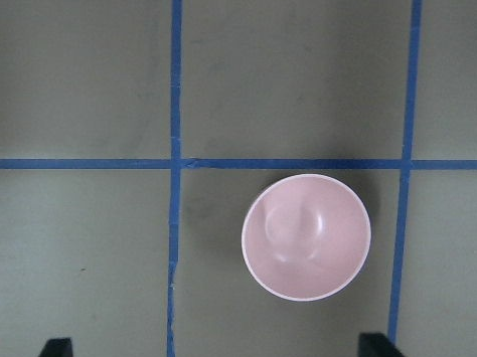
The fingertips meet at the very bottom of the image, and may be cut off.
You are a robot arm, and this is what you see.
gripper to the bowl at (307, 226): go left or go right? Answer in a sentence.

Measured against the claw, the bowl at (307, 226) lies right.

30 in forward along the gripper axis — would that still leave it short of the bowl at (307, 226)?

No

